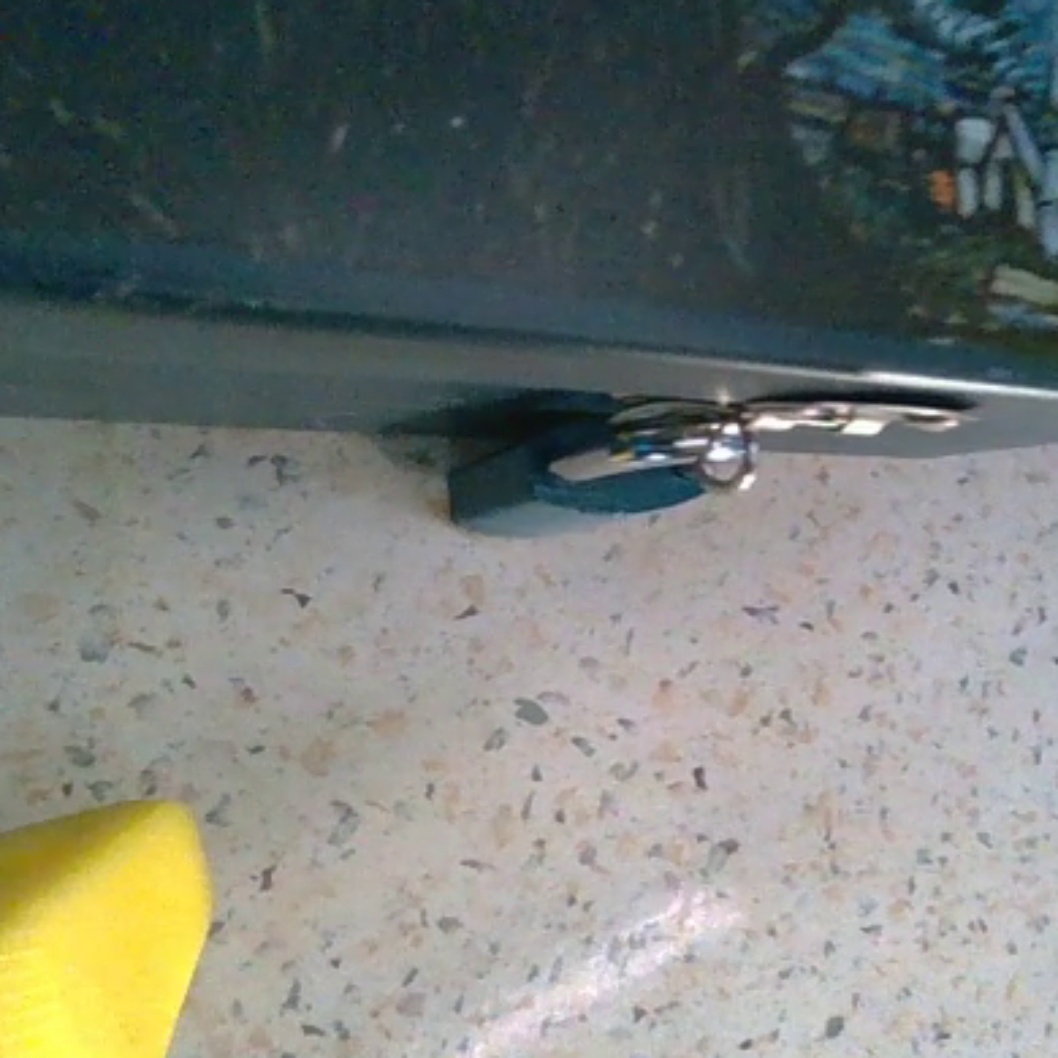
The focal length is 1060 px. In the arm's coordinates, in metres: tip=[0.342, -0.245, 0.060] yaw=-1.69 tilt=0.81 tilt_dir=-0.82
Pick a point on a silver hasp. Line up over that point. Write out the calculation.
Silver hasp: pixel (801, 416)
Spot straight below the gripper: (453, 780)
Gap right in the image ≈ 0.005 m
Gap up in the image ≈ 0.039 m
Image right, in the arm's axes = (cos(yaw), sin(yaw)) = (cos(-1.69), sin(-1.69)) = (-0.119, -0.993)
Image up, in the arm's axes = (-sin(yaw), cos(yaw)) = (0.993, -0.119)
Move = gap right × image right + gap up × image up = 0.005 × (-0.119, -0.993) + 0.039 × (0.993, -0.119) = (0.038, -0.010) m
Goal = tip + move = (0.342, -0.245) + (0.038, -0.010) = (0.380, -0.255) m
Length of the move = √(0.038² + (-0.010)²) = 0.039 m
Lined up to begin with (within 0.02 m)? 0.039 ≥ 0.02, so no
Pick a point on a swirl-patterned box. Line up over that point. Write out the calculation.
Swirl-patterned box: pixel (326, 69)
Spot straight below the gripper: (453, 780)
Gap right in the image ≈ -0.040 m
Gap up in the image ≈ 0.051 m
Image right, in the arm's axes = (cos(yaw), sin(yaw)) = (cos(-1.69), sin(-1.69)) = (-0.119, -0.993)
Image up, in the arm's axes = (-sin(yaw), cos(yaw)) = (0.993, -0.119)
Move = gap right × image right + gap up × image up = -0.040 × (-0.119, -0.993) + 0.051 × (0.993, -0.119) = (0.055, 0.034) m
Goal = tip + move = (0.342, -0.245) + (0.055, 0.034) = (0.397, -0.211) m
Length of the move = √(0.055² + 0.034²) = 0.065 m
Lined up to begin with (within 0.02 m)? 0.065 ≥ 0.02, so no
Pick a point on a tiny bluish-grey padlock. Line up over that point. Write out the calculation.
Tiny bluish-grey padlock: pixel (576, 476)
Spot straight below the gripper: (453, 780)
Gap right in the image ≈ 0.001 m
Gap up in the image ≈ 0.036 m
Image right, in the arm's axes = (cos(yaw), sin(yaw)) = (cos(-1.69), sin(-1.69)) = (-0.119, -0.993)
Image up, in the arm's axes = (-sin(yaw), cos(yaw)) = (0.993, -0.119)
Move = gap right × image right + gap up × image up = 0.001 × (-0.119, -0.993) + 0.036 × (0.993, -0.119) = (0.036, -0.005) m
Goal = tip + move = (0.342, -0.245) + (0.036, -0.005) = (0.378, -0.250) m
Length of the move = √(0.036² + (-0.005)²) = 0.036 m
Lined up to begin with (within 0.02 m)? 0.036 ≥ 0.02, so no
